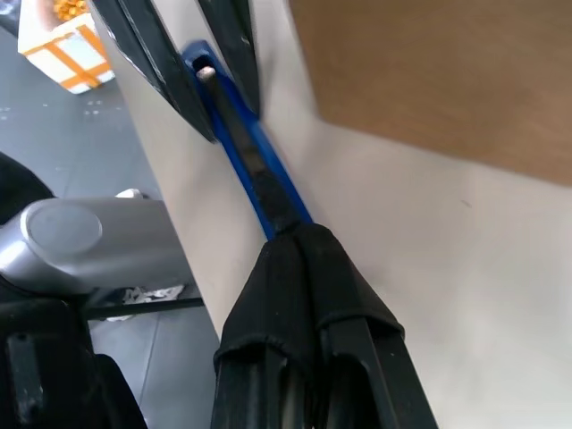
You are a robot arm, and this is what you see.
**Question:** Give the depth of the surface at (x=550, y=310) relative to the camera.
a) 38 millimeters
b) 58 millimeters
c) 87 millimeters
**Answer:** c

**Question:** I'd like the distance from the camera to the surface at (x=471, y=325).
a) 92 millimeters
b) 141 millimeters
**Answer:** a

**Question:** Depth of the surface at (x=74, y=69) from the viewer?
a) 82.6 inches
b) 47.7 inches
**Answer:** b

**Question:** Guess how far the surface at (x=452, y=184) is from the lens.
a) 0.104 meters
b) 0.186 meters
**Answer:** a

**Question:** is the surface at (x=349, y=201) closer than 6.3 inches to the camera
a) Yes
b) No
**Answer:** a

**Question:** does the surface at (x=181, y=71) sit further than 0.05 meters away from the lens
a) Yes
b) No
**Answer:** a

